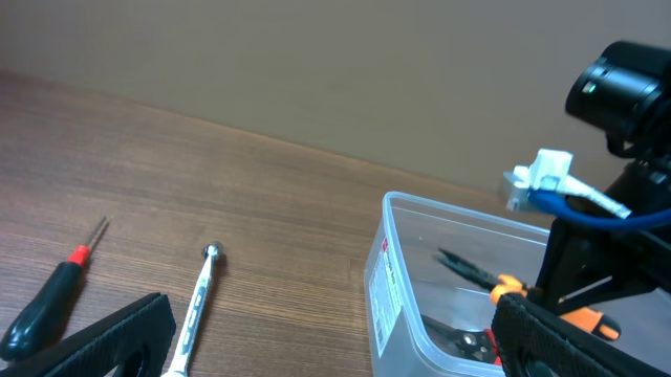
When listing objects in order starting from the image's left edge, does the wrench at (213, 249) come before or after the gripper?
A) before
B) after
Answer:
A
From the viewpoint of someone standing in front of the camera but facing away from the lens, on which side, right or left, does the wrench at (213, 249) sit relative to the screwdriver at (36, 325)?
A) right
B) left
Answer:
A
